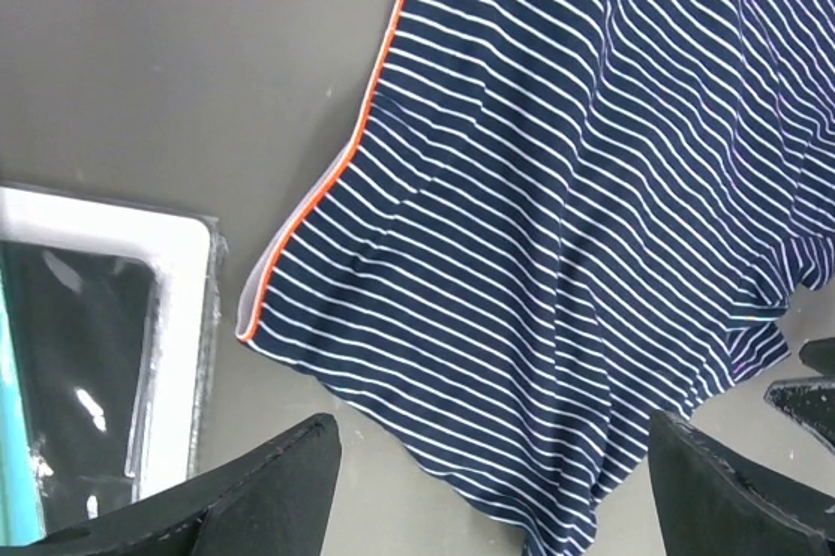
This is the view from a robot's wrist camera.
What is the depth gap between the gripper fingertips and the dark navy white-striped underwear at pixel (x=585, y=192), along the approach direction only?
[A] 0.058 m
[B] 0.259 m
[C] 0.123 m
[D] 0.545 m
C

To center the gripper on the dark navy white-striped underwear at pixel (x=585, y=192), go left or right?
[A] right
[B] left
A

